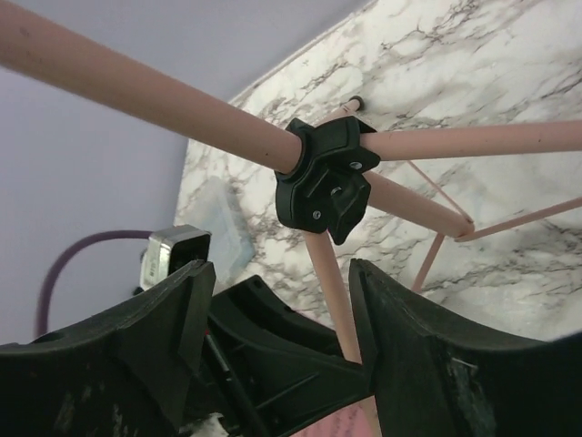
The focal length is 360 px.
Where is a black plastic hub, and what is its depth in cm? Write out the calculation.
Location: (324, 178)
Edge pixels: (307, 230), (341, 119)
Span in the image = sqrt((341 - 307)**2 + (230 - 119)**2) = 116 px
Real span ~ 5.4 cm
Distance from the camera = focal length * real span / span in the image = 360 * 5.4 / 116 = 16.8 cm
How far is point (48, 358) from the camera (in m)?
0.053
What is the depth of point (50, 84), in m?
0.113
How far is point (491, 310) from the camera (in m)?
0.295
